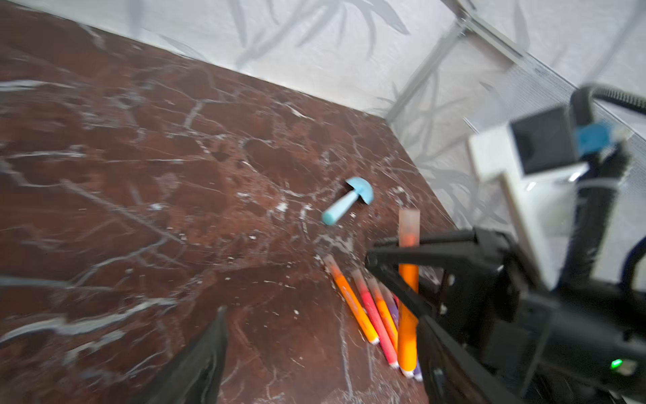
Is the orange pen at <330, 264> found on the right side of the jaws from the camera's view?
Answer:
Yes
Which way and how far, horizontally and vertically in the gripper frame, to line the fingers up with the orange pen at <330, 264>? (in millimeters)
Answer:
right 18, down 158
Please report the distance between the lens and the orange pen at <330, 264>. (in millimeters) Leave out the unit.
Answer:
360
